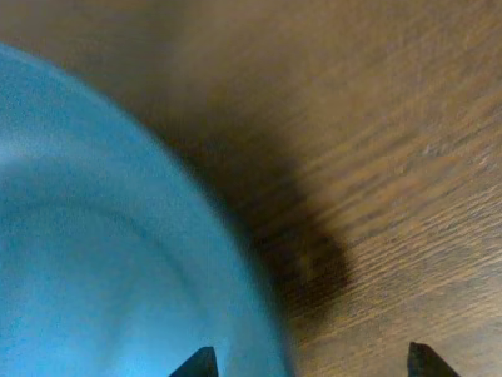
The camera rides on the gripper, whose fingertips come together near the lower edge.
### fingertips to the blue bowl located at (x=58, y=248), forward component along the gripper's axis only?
About 2 inches.

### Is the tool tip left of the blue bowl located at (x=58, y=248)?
No.

